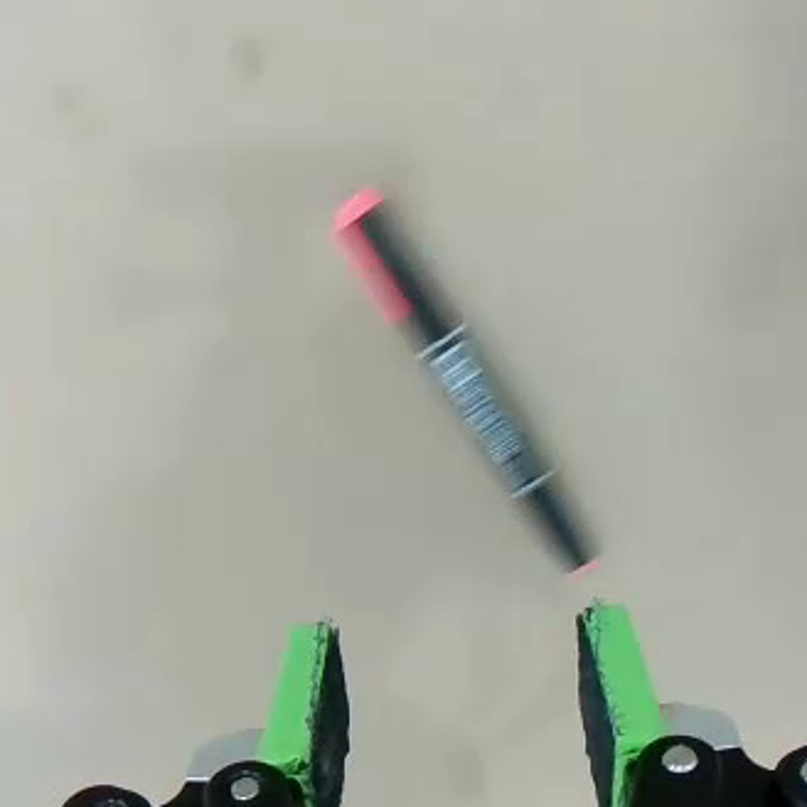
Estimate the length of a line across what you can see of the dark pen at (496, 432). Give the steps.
Actual span ≈ 13.3 cm
Opposite edges: (348, 202), (584, 569)
Span in the image = √((584 − 348)² + (569 − 202)²) = 436 px
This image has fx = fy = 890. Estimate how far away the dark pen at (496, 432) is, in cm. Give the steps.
Distance = focal length × actual span / span in the image = 890 × 13.3 / 436 = 27.1 cm
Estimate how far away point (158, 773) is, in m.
0.311
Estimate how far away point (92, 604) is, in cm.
29.2
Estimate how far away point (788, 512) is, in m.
0.277
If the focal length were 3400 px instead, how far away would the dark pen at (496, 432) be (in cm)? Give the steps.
Distance = focal length × actual span / span in the image = 3400 × 13.3 / 436 = 103.7 cm
